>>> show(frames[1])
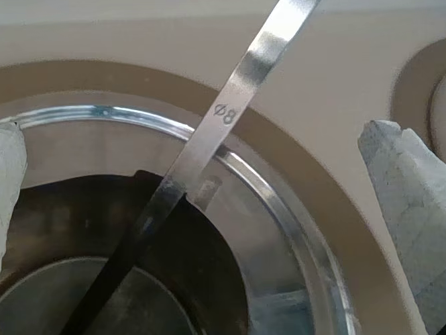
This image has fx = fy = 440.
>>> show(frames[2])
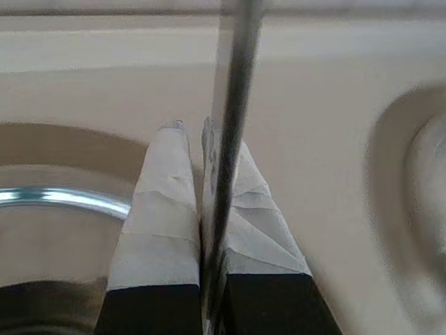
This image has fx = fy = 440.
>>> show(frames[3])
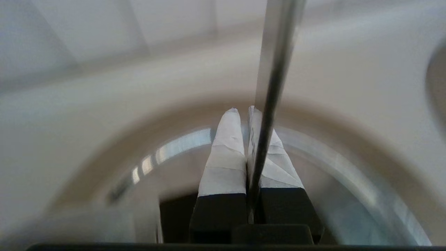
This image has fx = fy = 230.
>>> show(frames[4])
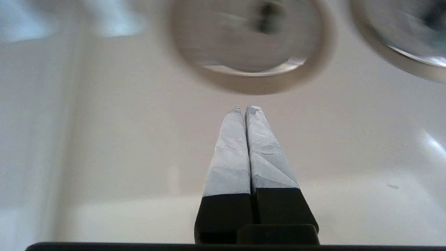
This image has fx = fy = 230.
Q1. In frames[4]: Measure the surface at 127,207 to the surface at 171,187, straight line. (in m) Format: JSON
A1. {"result_m": 0.062}

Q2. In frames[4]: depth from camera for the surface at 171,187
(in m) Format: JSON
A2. {"result_m": 0.306}

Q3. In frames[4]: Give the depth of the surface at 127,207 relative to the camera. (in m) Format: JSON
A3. {"result_m": 0.294}

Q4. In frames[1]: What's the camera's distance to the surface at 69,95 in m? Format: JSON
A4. {"result_m": 0.255}

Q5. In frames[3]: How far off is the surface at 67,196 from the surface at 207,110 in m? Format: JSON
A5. {"result_m": 0.151}

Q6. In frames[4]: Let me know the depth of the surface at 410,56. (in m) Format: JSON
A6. {"result_m": 0.410}

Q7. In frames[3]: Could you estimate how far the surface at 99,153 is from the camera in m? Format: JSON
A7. {"result_m": 0.219}

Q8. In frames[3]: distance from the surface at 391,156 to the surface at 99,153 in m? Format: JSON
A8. {"result_m": 0.268}

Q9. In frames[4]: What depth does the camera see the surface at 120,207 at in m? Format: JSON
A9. {"result_m": 0.294}

